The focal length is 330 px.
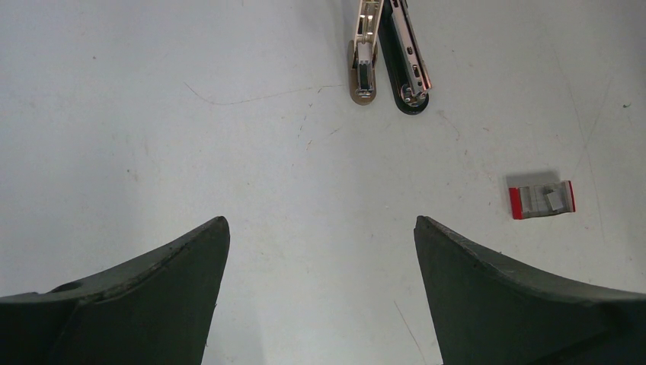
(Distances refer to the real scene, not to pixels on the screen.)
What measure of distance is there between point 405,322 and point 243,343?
0.545ft

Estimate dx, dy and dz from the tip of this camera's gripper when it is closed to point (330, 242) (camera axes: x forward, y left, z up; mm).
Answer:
(189, -7, -44)

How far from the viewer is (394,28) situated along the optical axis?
1.134ft

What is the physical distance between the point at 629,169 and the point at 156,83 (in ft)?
1.787

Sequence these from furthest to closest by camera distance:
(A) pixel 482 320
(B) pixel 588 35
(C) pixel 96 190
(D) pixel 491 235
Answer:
1. (B) pixel 588 35
2. (D) pixel 491 235
3. (C) pixel 96 190
4. (A) pixel 482 320

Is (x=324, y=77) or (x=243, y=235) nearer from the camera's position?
(x=243, y=235)

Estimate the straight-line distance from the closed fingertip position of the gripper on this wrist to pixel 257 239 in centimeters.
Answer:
19.7

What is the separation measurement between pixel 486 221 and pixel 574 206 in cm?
9.9

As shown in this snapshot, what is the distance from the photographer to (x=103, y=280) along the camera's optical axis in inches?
3.09

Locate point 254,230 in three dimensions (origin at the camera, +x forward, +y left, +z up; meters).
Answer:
(0.331, 0.071, -0.047)

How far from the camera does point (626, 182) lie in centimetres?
38.5

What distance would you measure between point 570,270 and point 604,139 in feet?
0.531

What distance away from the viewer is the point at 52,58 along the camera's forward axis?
32.3 cm

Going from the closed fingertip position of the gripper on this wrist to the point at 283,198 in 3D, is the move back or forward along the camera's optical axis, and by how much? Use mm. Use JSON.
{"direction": "forward", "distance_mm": 188}

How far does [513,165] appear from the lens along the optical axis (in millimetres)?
370

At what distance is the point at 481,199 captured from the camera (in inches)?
14.25

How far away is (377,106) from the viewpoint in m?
0.358

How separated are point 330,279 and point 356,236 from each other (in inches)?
1.99

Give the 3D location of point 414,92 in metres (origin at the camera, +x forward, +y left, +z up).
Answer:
(0.338, -0.093, 0.095)

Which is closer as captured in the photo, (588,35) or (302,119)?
(302,119)

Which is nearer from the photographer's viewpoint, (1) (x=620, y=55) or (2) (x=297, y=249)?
(2) (x=297, y=249)

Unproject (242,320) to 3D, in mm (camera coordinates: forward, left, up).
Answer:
(322, 81, -135)

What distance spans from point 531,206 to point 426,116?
0.497 ft

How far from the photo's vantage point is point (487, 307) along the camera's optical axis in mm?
83

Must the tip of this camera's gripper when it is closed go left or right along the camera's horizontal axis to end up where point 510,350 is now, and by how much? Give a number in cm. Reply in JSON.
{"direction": "right", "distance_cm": 4.3}

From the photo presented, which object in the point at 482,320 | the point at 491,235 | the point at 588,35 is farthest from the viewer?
the point at 588,35

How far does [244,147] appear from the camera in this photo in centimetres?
33.7
